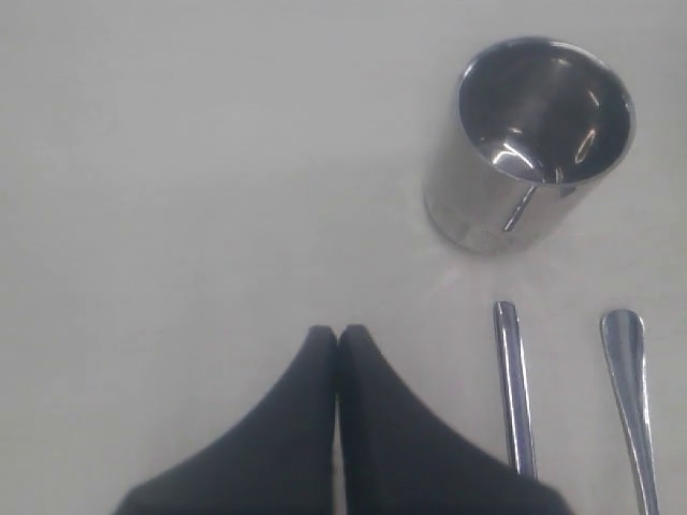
Identify whichever of point [245, 156] and point [497, 381] lies farther from the camera.
Point [245, 156].
Guess how far the knife handle at [513, 387] is from the lens. Round it.
10 in.
Please tell me the depth of the cup at [531, 138] as seen from the camera. Round it.
11 in.
Straight-line distance, the knife handle at [513, 387] to the cup at [531, 138]? Round it.
5 in.
How far back from the lens is point [230, 104]? Round it.
12 in.
If you stretched a string from point [429, 53] straight to point [230, 104], how long would it be? Round it.
5 in.
In this picture, how far from the camera is point [429, 53]? Round it.
13 in.
